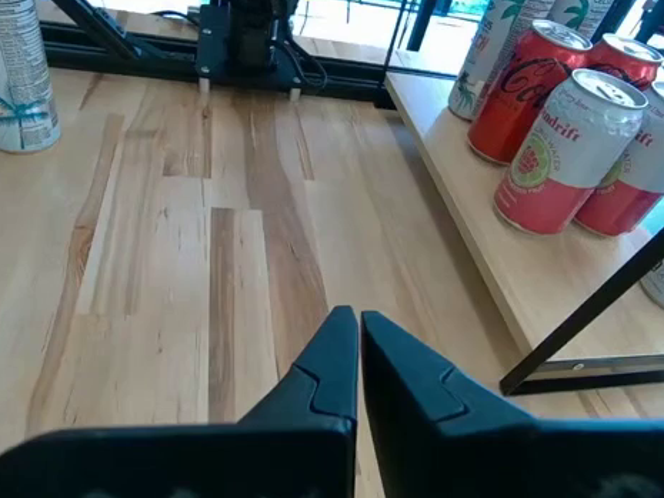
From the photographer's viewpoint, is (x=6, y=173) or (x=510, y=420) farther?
(x=6, y=173)

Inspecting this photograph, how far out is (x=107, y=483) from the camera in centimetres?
3.4

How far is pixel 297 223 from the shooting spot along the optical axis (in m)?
0.411

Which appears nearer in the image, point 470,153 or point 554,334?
point 554,334

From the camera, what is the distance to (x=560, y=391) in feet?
1.129

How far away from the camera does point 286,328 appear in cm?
33.2

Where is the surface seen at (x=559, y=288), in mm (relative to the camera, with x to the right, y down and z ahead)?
(174, 31, 356)

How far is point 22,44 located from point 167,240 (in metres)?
0.181

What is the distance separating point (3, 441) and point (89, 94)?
1.205 ft

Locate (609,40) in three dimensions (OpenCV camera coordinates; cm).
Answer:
(25.1, -18.9, 42.1)

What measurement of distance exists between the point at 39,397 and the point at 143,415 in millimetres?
60

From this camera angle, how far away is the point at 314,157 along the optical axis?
489 mm

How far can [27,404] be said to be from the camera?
258mm

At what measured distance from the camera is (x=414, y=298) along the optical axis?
0.380 m

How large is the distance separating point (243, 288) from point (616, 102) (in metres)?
0.293

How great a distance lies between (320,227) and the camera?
0.415 m

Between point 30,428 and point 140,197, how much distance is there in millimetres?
202

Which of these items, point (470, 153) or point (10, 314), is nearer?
point (10, 314)

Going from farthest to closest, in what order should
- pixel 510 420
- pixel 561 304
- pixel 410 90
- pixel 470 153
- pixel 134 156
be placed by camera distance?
1. pixel 410 90
2. pixel 470 153
3. pixel 134 156
4. pixel 561 304
5. pixel 510 420

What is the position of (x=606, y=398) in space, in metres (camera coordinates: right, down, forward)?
(0.206, 0.113, 0.349)

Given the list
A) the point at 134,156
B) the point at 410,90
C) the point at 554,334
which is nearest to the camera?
the point at 554,334

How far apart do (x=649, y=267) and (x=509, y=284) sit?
0.408 feet

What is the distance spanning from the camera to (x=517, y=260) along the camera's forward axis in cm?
37.0
